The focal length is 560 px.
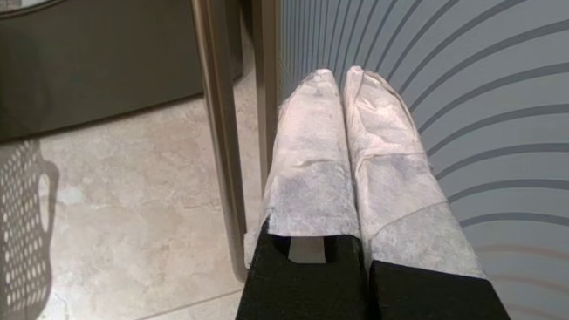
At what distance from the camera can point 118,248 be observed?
0.87 meters

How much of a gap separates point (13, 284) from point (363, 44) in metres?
0.72

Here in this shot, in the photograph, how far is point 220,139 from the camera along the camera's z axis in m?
0.51

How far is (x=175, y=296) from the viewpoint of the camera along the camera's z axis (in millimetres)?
831

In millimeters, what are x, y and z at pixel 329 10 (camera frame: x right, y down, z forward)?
(28, -94, 344)

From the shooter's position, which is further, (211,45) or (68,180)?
(68,180)

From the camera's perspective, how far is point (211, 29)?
0.40m

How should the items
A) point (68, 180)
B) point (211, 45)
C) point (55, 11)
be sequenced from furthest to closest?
point (68, 180) > point (55, 11) > point (211, 45)

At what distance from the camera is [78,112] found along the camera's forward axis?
945mm

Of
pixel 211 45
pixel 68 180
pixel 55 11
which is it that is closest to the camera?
pixel 211 45

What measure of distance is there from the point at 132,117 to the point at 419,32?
0.82m

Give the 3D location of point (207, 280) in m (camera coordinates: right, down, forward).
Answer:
(-0.112, 0.171, 0.842)

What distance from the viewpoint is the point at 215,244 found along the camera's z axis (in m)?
0.87

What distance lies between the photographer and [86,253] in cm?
86.5

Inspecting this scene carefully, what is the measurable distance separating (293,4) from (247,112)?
0.61m

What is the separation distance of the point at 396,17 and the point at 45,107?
787 mm

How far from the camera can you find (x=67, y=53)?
0.84 meters

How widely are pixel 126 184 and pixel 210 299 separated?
0.797 feet

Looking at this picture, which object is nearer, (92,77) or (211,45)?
(211,45)

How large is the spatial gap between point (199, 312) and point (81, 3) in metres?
0.46

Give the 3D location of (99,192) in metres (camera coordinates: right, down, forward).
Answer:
(-0.298, 0.049, 0.923)

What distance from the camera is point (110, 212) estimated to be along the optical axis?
2.962 ft
